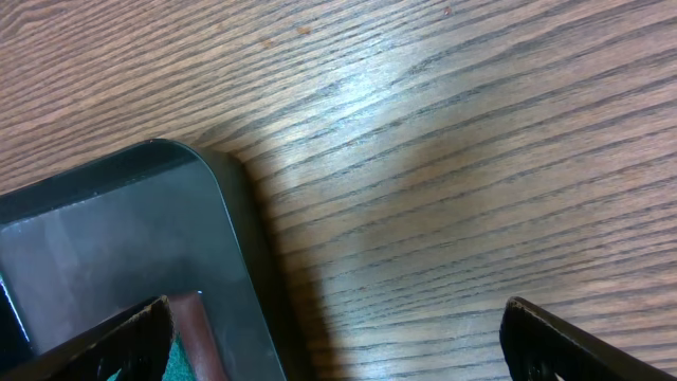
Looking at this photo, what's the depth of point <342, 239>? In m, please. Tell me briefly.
About 0.170 metres.

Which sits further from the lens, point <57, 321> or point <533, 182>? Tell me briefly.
Farther: point <57, 321>

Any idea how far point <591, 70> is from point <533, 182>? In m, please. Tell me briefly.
Looks like 0.051 metres.

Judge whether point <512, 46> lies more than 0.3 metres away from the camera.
no

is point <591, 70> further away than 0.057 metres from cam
yes

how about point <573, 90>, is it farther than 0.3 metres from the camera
no

